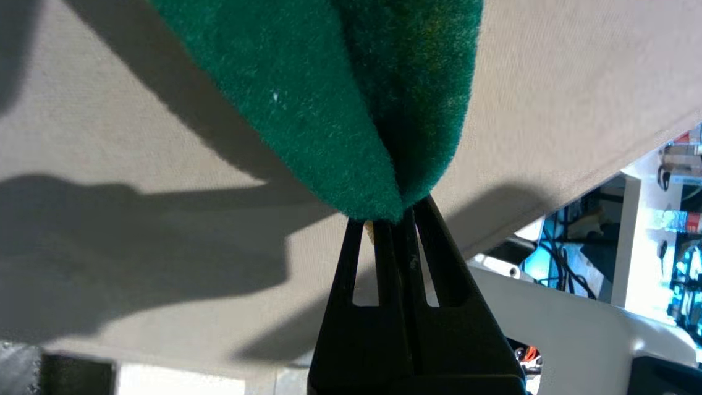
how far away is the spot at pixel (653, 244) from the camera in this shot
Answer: 47.3 inches
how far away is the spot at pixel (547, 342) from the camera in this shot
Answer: 10.1 inches
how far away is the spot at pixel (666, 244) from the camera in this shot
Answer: 49.4 inches
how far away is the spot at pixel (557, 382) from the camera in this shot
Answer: 9.6 inches
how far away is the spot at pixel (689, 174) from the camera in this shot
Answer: 47.2 inches
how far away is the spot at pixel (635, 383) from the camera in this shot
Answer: 8.1 inches
